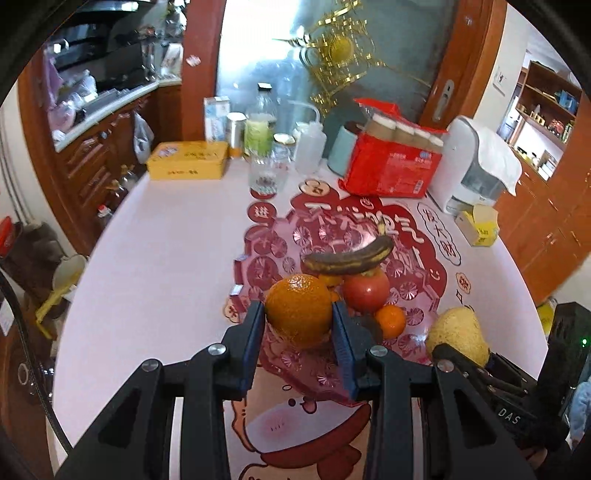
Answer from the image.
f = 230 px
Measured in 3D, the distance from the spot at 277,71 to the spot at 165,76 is 1732 millimeters.
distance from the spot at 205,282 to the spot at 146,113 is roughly 1793 millimeters
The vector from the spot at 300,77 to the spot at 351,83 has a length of 138 millimeters.
